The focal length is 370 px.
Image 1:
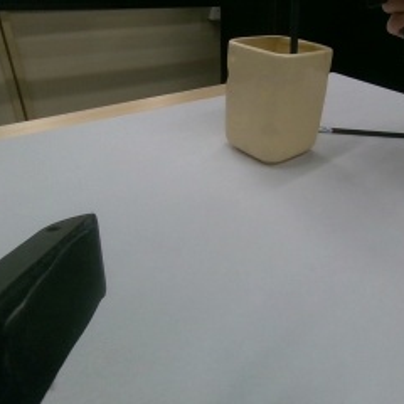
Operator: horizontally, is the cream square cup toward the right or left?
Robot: right
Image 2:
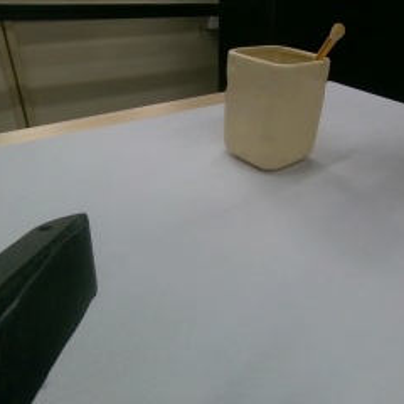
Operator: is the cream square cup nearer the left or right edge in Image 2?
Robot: right
